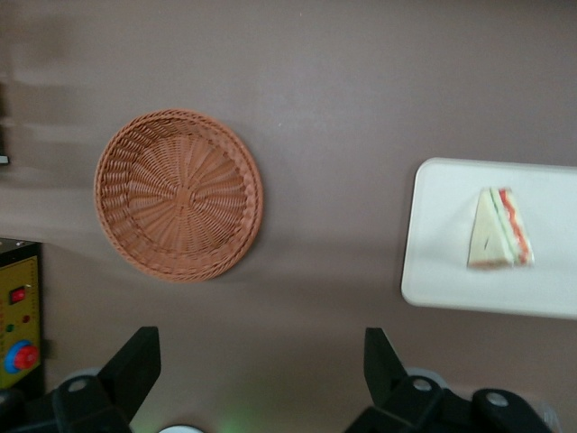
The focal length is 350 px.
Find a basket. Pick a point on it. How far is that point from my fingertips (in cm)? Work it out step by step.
Where the fingertips would meet: at (264, 333), depth ~ 16.3 cm
Basket: at (178, 185), depth ~ 62.7 cm
Forward = object depth - fingertip depth = 62.7 - 16.3 = 46.4 cm
Right of the fingertips ~ -18.9 cm
Down from the fingertips ~ -11.7 cm
Distance = sqrt(forward**2 + right**2 + down**2) = sqrt(46.4**2 + (-18.9)**2 + (-11.7)**2) = 51.4 cm
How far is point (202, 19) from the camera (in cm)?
59.1
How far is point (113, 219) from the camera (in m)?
0.614
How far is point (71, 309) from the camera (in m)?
0.694
